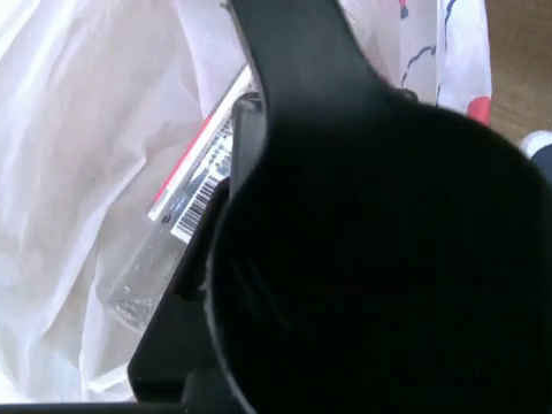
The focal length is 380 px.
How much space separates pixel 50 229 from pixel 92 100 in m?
0.074

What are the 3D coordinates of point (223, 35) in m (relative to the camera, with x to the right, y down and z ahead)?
(-0.030, -0.097, 0.210)

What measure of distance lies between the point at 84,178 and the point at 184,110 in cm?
6.7

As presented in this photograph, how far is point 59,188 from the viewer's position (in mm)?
201

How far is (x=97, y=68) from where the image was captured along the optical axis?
8.10 inches

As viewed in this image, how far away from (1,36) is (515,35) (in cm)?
26.2

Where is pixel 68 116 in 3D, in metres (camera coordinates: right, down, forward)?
(-0.114, -0.050, 0.202)

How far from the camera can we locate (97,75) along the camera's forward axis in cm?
20.6

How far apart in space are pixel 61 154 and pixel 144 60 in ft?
0.231

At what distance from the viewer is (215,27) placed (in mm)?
212

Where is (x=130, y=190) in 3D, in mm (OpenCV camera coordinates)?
(-80, -9, 204)

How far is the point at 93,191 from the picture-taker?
0.203 meters

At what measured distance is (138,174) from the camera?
0.668 ft

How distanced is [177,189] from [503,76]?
17.9 cm

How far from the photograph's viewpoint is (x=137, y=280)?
153 millimetres

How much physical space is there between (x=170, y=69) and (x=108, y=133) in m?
0.050

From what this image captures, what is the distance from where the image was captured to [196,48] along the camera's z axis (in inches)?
8.30

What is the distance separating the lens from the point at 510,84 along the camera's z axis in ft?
0.653
